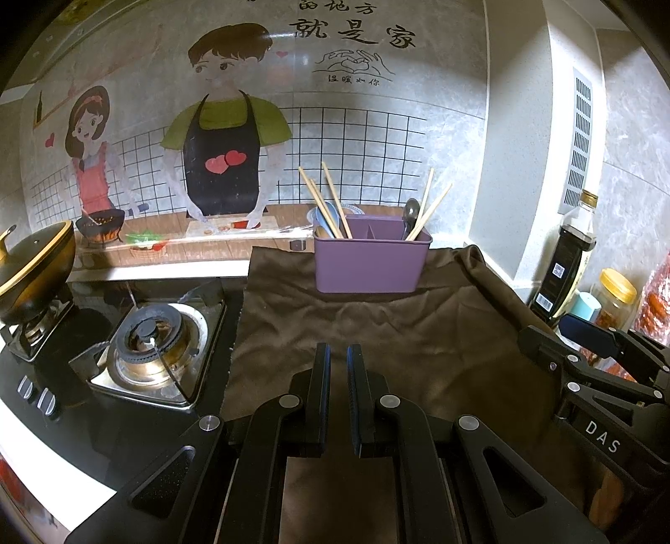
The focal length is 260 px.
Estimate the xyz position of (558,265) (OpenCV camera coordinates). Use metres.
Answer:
(0.368, -0.029, 0.309)

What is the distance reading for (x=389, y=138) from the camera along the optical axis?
432 mm

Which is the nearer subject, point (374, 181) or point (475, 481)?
point (475, 481)

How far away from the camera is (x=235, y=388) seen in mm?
262

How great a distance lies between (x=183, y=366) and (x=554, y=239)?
25.33 inches

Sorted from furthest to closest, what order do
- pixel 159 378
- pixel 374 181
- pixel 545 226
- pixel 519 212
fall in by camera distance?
pixel 374 181 → pixel 519 212 → pixel 545 226 → pixel 159 378

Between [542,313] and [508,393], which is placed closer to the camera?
[508,393]

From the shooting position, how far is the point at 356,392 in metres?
0.087

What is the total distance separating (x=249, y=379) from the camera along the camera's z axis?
0.902 feet

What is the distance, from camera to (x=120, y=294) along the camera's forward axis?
0.402 metres

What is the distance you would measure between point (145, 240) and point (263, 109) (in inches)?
15.76

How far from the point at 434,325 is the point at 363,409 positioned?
1.078ft

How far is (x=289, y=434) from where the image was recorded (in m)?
0.067

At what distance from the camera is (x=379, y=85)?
1.214ft

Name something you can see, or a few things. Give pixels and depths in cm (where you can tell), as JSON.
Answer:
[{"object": "gas stove burner", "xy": [153, 335], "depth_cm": 28.5}, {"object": "blue spoon", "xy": [320, 217], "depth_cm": 41.8}, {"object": "brown cloth", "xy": [398, 335], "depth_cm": 35.6}, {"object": "black pot", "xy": [34, 268]}, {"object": "purple divided utensil caddy", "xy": [371, 264], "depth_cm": 40.4}, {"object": "metal spoon", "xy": [411, 214], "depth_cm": 43.3}]

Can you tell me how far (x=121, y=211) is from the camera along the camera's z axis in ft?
1.438

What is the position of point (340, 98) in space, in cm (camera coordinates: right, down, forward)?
(0.8, -33.6, 38.4)

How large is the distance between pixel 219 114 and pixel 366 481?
590 mm
